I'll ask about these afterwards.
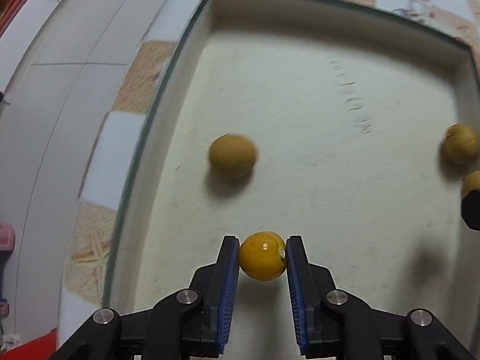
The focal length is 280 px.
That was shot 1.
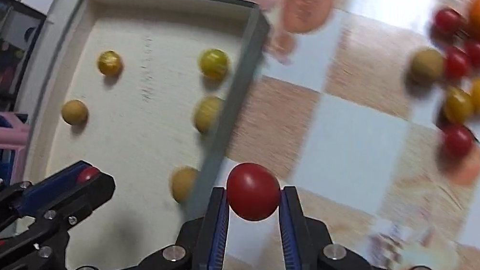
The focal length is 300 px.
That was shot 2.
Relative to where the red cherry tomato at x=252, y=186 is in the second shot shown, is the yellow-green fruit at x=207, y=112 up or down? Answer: up
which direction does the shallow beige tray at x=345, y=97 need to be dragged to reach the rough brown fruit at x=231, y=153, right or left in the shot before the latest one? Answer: left
